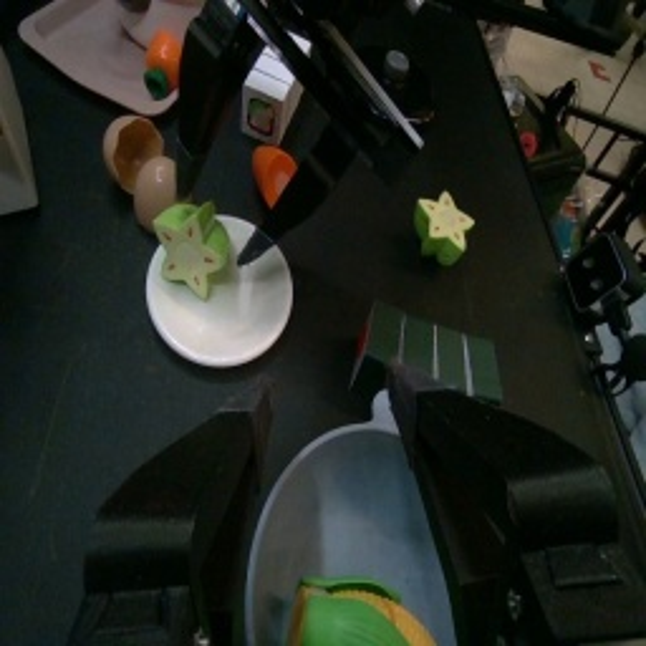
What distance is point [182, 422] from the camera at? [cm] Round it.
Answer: about 27 centimetres
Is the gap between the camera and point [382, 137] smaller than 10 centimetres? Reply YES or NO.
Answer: NO
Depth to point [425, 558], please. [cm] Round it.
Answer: about 22 centimetres
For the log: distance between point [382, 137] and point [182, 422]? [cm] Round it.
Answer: about 19 centimetres
